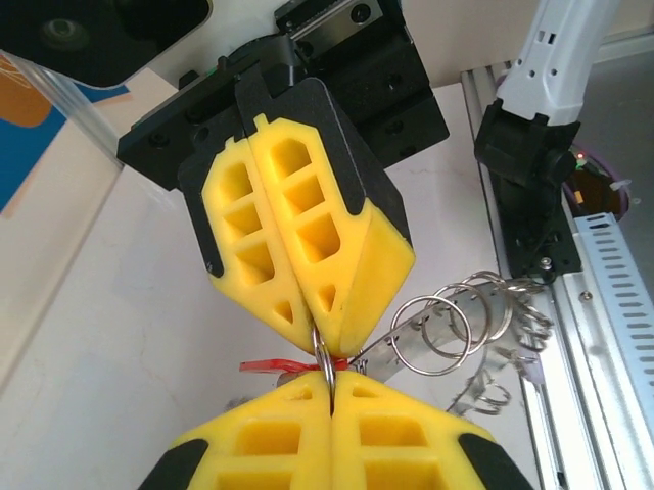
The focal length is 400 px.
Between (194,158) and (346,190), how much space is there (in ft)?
0.164

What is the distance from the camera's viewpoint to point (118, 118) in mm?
836

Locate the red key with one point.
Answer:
(277, 364)

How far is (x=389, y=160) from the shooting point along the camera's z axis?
0.520 feet

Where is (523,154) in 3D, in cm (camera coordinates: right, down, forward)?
(18.5, -8.5, 37.6)

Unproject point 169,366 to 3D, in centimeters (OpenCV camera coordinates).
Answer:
(-20.9, 16.1, 52.6)

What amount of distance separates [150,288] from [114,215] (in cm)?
23.9

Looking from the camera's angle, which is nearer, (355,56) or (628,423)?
(355,56)

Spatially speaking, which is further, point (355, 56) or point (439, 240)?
point (439, 240)

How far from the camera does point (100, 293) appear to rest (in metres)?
0.656

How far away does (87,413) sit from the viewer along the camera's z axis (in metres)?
0.524

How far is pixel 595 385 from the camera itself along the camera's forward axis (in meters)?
0.362

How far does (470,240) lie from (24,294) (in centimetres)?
72.2

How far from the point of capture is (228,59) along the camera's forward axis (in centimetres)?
12.5

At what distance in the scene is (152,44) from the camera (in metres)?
0.101

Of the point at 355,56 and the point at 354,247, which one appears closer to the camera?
the point at 354,247

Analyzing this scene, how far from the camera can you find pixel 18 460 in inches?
20.32
